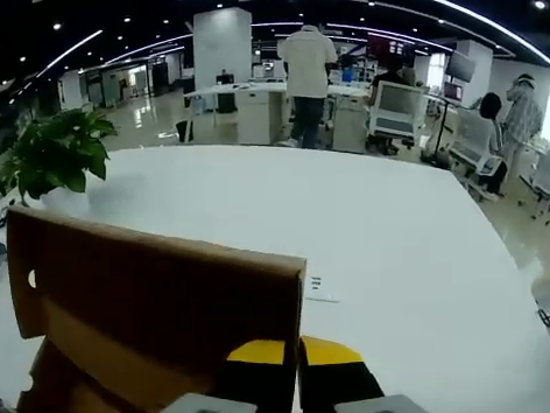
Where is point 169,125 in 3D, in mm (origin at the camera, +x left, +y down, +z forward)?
(2014, -1574, 4234)

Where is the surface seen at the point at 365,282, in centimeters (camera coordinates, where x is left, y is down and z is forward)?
(-14.5, 12.1, 36.3)

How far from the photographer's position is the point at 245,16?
420.3cm

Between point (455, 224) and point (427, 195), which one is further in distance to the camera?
point (427, 195)

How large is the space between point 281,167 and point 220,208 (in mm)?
256

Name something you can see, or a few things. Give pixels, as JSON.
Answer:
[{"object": "plant", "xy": [54, 152]}, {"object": "raised lid", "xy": [163, 292]}]

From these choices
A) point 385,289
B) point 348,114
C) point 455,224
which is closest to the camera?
point 385,289

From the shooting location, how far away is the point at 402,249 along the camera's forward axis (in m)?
0.42

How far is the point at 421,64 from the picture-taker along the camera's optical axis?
15.747ft

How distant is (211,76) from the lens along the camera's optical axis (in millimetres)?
4714

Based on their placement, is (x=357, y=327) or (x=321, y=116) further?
(x=321, y=116)

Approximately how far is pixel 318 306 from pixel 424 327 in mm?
168

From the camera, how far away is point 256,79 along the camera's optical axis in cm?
487.8

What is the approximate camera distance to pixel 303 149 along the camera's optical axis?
0.85 metres

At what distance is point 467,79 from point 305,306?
347.0cm

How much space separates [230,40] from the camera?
14.314 ft

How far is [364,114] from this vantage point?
8.380 ft

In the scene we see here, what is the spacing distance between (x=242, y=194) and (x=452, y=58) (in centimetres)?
308.3
